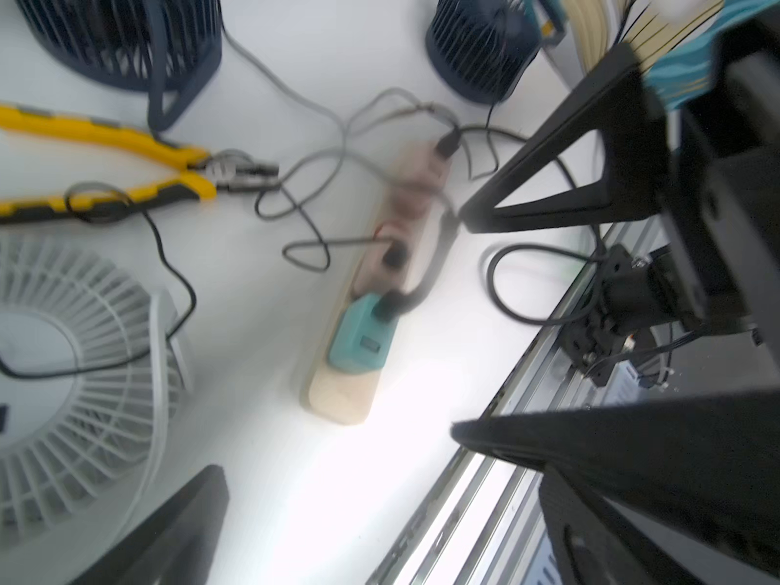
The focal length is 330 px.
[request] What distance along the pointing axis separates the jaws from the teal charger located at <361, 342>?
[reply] Around 9.5 centimetres forward.
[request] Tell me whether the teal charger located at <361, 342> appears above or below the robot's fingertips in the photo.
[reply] In the photo, the teal charger located at <361, 342> is above the robot's fingertips.
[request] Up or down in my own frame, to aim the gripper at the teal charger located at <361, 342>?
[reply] Go down.
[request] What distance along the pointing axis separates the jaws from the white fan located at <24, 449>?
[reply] Around 2.9 centimetres forward.
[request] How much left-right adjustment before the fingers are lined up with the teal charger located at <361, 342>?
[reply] Just about 1.2 centimetres to the left.
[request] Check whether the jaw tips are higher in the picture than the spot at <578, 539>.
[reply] Yes.
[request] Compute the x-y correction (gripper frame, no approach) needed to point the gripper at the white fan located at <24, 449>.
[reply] Move the gripper 14.6 centimetres to the left and 2.6 centimetres down.
